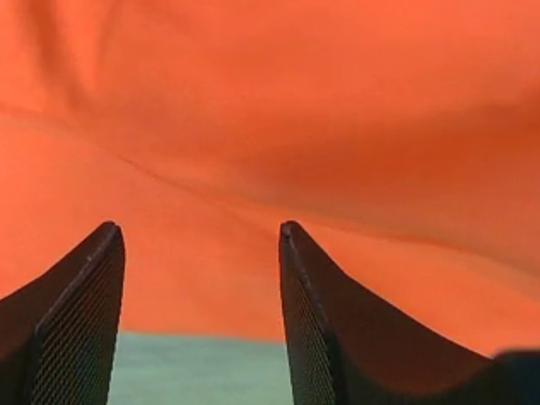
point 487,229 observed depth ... 21.1 centimetres
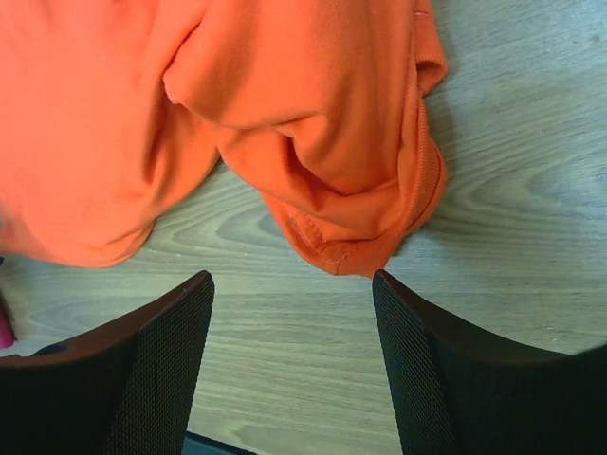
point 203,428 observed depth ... 32.8 centimetres
